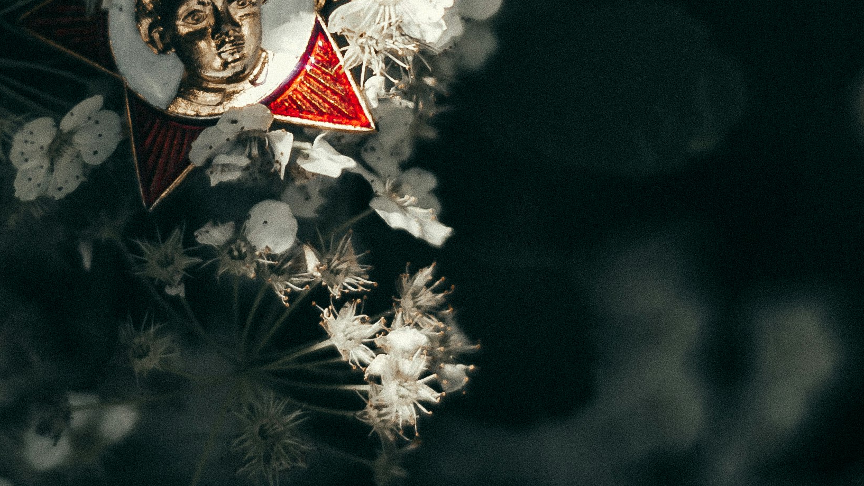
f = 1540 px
How far is the dark leaf seen at <613, 87> from where the picture was taken?
A: 10.6 centimeters
B: 5.7 centimeters
Answer: A
I need the width of the dark leaf seen at <613, 87>.
A: 2.4 centimeters
B: 1.2 centimeters
Answer: B
Tell me the distance from the viewpoint to the five-pointed star seen at <315, 64>.
A: 9.2 centimeters
B: 20.2 centimeters
C: 4.2 centimeters
D: 44.1 centimeters
Answer: A
